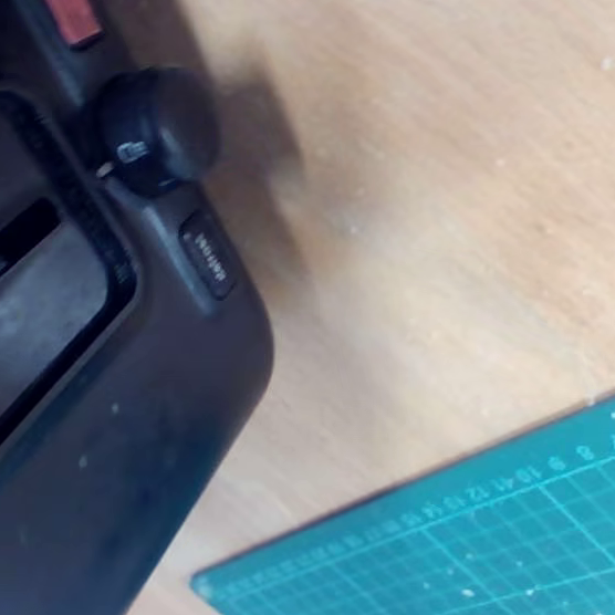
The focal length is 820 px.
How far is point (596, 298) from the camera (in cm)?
28.4
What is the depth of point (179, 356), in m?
0.258
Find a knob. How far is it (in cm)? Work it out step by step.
Location: (160, 137)
Edges: (103, 144), (215, 116)
Size in pixels = √((215 - 103)² + (144 - 116)²) = 115 px
Physical size ≈ 3.5 cm
Depth = focal length · physical size / size in pixels = 820 · 3.5 / 115 = 25.0 cm
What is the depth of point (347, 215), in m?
0.301
